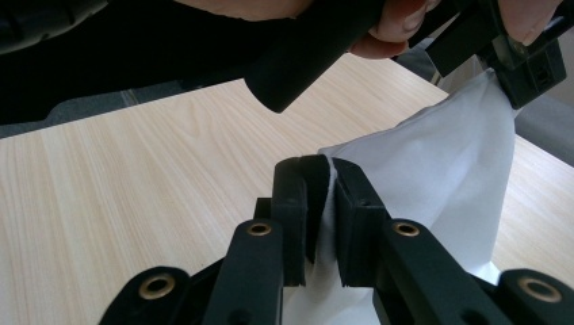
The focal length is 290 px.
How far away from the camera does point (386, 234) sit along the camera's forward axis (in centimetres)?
7.0

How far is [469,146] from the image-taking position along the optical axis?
12.9 centimetres

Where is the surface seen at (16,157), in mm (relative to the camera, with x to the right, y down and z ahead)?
(-250, -6, 271)

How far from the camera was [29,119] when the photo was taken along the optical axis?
1.008 metres

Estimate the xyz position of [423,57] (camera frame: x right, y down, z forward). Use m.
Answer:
(1.014, -0.784, 2.158)

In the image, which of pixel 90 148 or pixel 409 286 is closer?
pixel 409 286

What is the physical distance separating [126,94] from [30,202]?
3.721 feet

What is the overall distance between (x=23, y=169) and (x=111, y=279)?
0.148 metres

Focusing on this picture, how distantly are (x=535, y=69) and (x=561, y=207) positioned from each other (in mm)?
247

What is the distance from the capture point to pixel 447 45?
0.129m

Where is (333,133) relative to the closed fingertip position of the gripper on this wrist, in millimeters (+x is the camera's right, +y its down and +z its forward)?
(47, -44, 231)

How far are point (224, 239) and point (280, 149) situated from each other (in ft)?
0.384

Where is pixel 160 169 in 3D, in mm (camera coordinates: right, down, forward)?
(-119, 6, 278)

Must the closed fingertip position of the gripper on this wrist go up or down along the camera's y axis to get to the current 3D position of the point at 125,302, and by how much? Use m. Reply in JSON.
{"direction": "down", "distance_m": 0.017}

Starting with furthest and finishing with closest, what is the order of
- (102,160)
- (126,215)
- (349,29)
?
1. (102,160)
2. (126,215)
3. (349,29)

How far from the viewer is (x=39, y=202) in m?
0.242

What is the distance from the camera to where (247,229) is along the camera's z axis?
0.072 metres

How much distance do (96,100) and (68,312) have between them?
1210mm

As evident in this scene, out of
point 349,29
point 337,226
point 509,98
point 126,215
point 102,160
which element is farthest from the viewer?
point 102,160

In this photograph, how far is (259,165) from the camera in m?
0.294

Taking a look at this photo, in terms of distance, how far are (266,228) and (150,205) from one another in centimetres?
21.0

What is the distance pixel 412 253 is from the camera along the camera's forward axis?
0.206 feet

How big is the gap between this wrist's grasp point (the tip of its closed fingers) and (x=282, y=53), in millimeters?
56

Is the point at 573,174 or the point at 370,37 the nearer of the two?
the point at 370,37

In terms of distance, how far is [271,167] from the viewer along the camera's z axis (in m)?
0.295

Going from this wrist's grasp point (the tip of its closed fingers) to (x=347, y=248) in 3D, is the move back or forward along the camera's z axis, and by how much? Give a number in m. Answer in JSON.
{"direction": "back", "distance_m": 0.032}

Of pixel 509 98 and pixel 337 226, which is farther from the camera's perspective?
pixel 509 98
